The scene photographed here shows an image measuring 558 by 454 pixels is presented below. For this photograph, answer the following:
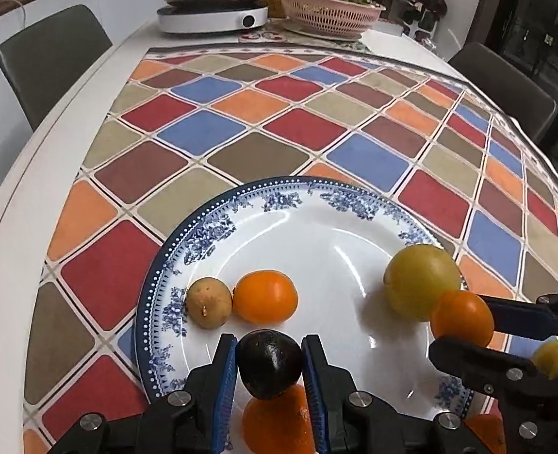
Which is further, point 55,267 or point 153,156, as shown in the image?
point 153,156

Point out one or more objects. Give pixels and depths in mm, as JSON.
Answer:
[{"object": "blue-and-white plate", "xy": [219, 229], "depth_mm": 195}, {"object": "small orange", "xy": [265, 296], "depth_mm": 150}, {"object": "white cooker", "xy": [212, 19], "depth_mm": 473}]

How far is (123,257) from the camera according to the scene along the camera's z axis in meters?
0.186

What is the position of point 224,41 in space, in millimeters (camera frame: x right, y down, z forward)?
(-100, -369, 499)

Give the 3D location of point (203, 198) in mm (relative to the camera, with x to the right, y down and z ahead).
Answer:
(-58, -23, 226)

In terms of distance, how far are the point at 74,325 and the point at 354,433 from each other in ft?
0.577

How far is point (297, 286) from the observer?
0.596 feet

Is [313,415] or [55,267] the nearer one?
[313,415]

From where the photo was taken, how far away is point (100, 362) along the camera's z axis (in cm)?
13.9

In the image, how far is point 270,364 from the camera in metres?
0.100

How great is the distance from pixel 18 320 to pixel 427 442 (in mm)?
243

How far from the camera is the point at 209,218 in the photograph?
0.643 feet

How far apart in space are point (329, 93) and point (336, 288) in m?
0.284

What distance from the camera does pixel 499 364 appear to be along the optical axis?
85 mm

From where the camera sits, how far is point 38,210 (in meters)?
0.206

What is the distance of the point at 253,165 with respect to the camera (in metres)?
0.254

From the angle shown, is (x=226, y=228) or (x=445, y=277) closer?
(x=445, y=277)

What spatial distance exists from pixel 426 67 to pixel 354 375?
69.7 cm
